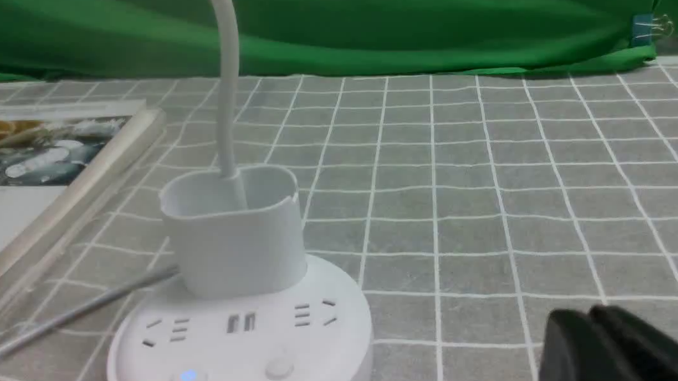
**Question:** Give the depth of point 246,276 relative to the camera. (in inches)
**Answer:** Around 12.4 inches.

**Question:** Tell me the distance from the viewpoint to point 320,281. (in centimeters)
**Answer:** 32.6 centimeters, roughly.

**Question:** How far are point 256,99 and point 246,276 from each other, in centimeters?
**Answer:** Just about 24.9 centimeters.

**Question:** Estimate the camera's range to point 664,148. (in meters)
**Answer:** 0.419 meters.

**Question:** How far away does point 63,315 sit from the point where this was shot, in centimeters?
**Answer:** About 34.9 centimeters from the camera.

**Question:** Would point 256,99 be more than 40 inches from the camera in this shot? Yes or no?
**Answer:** no

